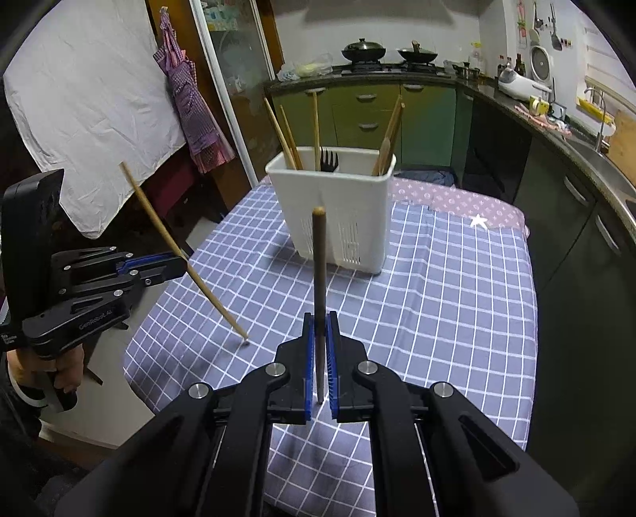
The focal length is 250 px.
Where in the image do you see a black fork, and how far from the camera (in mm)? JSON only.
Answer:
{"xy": [328, 160], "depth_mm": 287}

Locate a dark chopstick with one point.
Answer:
(319, 279)

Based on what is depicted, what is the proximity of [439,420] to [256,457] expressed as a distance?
0.05 meters

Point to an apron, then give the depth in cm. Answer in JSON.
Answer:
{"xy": [187, 95], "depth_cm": 86.6}

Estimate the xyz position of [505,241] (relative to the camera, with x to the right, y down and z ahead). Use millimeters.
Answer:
(328, -37, 332)

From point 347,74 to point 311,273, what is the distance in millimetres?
1605

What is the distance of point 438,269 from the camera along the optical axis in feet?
1.07

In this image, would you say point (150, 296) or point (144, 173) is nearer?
point (144, 173)

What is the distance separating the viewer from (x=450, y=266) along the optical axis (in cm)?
32.6

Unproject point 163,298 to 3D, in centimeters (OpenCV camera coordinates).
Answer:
(-27.7, 6.5, 38.0)

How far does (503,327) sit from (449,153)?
174.6 cm

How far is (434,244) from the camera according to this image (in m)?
0.36

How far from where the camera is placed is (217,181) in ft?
4.64

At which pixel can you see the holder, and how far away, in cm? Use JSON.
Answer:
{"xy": [338, 211], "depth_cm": 27.3}

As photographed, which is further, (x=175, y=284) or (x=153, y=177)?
(x=153, y=177)

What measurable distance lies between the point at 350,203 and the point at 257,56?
168.7 centimetres

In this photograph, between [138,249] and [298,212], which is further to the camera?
[138,249]

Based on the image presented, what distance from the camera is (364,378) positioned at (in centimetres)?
7.7

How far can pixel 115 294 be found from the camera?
118 mm

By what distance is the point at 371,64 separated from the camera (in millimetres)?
1293

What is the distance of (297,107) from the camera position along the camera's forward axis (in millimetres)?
1458
